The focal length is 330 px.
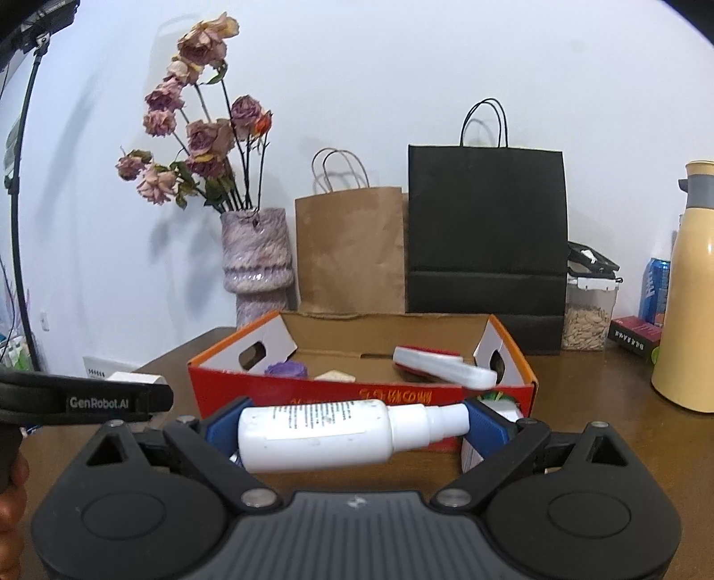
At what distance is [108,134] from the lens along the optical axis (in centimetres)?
66.9

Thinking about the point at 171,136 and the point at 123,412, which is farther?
the point at 171,136

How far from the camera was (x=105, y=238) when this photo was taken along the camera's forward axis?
76.5 centimetres

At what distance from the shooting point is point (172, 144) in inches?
25.13

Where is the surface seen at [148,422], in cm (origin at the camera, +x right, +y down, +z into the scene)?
(-10.3, 4.9, 13.4)

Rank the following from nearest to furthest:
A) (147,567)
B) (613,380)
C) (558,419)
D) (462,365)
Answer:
(147,567) < (462,365) < (558,419) < (613,380)

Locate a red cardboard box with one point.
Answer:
[357,393]

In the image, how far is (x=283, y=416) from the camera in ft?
0.364

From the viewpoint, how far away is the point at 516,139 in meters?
0.489

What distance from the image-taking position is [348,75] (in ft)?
1.699

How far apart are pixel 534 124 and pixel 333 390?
584 millimetres

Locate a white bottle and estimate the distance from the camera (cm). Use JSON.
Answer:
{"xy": [321, 435], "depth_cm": 10.7}

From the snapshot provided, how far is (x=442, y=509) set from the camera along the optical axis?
54 mm

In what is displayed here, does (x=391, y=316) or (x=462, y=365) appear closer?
(x=462, y=365)

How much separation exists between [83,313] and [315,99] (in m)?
1.041

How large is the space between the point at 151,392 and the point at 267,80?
695mm

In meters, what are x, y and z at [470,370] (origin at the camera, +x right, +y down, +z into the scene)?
(0.085, 0.036, 0.239)

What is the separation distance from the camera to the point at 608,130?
1.401 feet

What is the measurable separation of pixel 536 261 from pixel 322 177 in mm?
412
